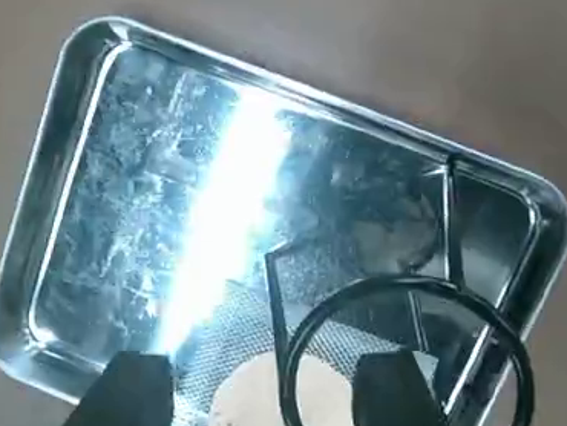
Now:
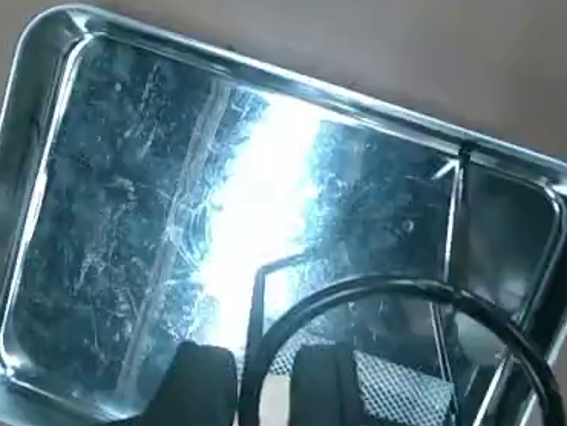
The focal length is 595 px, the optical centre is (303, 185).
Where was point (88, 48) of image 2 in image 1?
[121, 54]
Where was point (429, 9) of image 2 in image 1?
[431, 36]
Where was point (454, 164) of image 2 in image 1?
[442, 170]
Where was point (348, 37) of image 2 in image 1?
[359, 56]
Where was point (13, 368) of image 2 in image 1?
[43, 341]
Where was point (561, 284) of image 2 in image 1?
[532, 274]
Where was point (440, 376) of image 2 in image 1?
[420, 346]
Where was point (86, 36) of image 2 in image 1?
[122, 44]
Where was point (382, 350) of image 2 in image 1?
[378, 328]
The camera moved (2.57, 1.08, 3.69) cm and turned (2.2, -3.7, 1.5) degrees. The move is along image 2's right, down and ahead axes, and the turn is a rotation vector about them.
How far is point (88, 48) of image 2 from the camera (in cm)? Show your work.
In image 1: (121, 54)
Lens distortion: small
With the camera's turn undone = (121, 54) rotated by (-2.2, 3.7, -1.5) degrees = (160, 84)
Parallax in x = 160 - 88 = 72 px
Pixels from centre = 160 - 303 = -143 px
Depth = (focal length × move right - pixels from centre × move ahead) / parallax = (595 × 2.57 - (-143) × 3.69) / 72 = (1529.15 - (-527.67)) / 72 = 2056.82 / 72 = 28.6 cm
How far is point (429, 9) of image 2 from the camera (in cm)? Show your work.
In image 1: (431, 36)
Lens distortion: small
With the camera's turn undone = (431, 36) rotated by (-2.2, 3.7, -1.5) degrees = (467, 54)
Parallax in y = 54 - 9 = 45 px
Pixels from centre = 54 - 185 = -131 px
Depth = (focal length × move down - pixels from centre × move ahead) / parallax = (595 × 1.08 - (-131) × 3.69) / 45 = (642.6 - (-483.39)) / 45 = 1125.99 / 45 = 25.0 cm
